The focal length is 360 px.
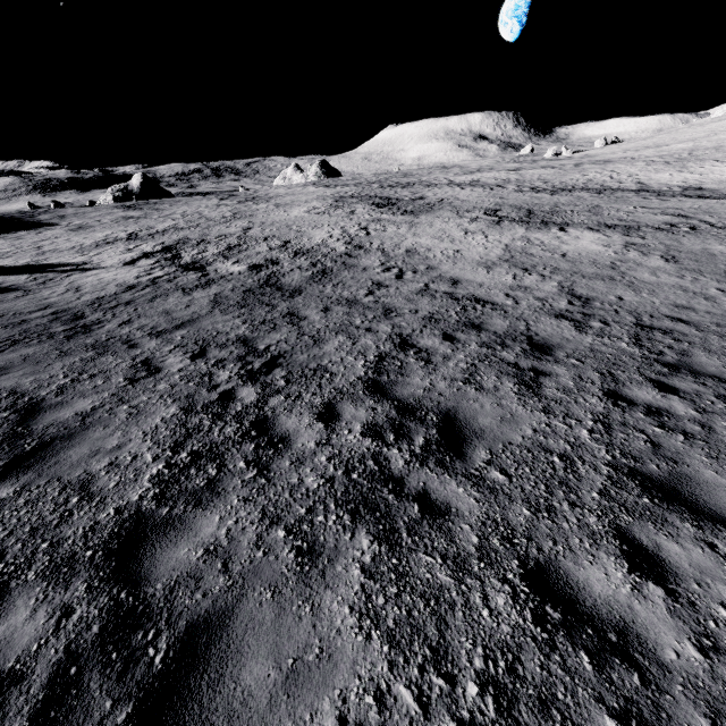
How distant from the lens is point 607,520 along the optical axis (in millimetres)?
3811

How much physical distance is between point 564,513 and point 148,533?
14.4 ft

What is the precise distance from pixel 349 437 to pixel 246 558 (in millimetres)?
2164

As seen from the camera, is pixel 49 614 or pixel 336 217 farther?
pixel 336 217

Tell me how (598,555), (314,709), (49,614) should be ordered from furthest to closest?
1. (598,555)
2. (49,614)
3. (314,709)

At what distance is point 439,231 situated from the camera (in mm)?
21875

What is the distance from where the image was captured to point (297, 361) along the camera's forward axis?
25.3 ft

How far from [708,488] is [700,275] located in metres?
11.4

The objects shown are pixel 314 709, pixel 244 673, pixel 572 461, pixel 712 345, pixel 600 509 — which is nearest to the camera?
pixel 314 709

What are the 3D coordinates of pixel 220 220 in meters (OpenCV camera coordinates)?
(-13.76, -13.76, 35.09)

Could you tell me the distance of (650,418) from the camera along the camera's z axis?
5.47 m

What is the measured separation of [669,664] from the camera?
8.66ft

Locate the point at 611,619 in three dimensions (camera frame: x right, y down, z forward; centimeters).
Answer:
(201, 207, 292)

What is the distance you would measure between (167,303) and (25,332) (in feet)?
12.3

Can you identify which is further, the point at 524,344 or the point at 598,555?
the point at 524,344

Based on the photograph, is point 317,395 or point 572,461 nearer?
point 572,461

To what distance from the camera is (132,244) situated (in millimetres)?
26344

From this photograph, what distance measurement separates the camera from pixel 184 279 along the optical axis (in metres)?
15.7

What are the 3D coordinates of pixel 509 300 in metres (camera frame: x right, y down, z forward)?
(4.50, -1.93, 11.12)

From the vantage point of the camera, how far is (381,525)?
150 inches

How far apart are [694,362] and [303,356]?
25.9 feet

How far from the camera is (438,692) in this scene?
98.3 inches

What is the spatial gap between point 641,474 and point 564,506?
1.25m
